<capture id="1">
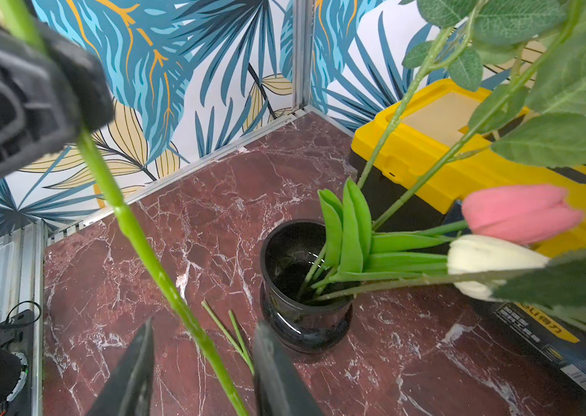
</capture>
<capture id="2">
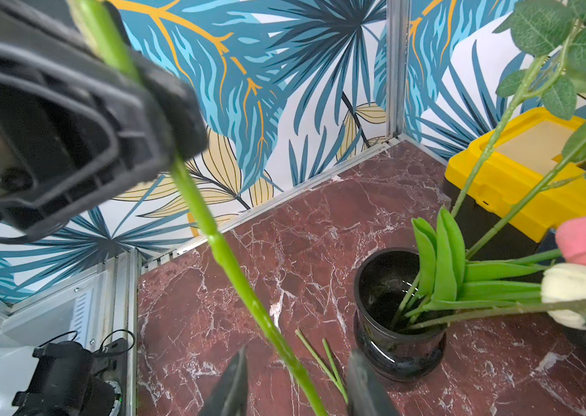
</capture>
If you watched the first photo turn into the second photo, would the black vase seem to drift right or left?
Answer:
Right.
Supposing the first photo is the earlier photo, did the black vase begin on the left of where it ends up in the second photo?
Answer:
Yes.
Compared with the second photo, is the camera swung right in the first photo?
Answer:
Yes.
